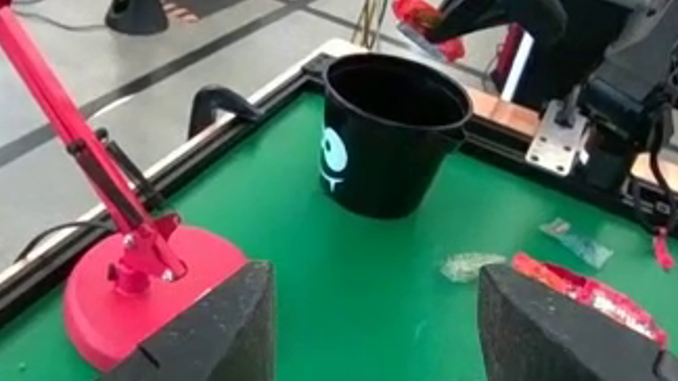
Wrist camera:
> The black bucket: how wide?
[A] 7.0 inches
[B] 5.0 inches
[B] 5.0 inches
